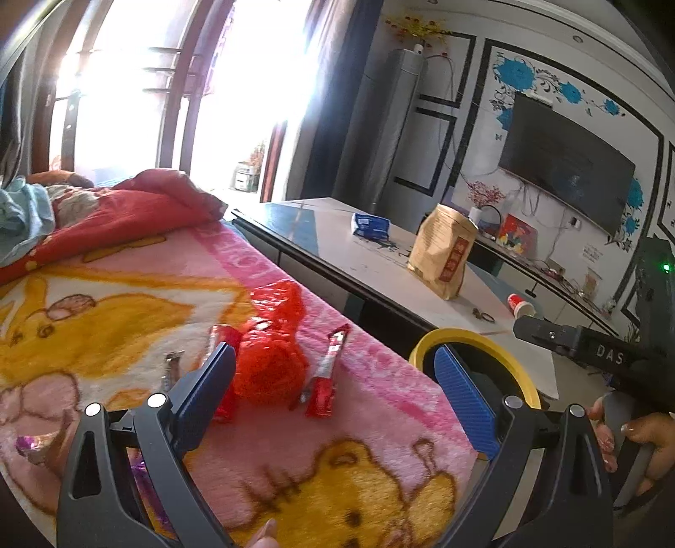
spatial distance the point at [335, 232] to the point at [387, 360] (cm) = 77.9
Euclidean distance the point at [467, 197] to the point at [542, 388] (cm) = 191.5
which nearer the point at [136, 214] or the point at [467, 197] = point at [136, 214]
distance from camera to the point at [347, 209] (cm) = 137.3
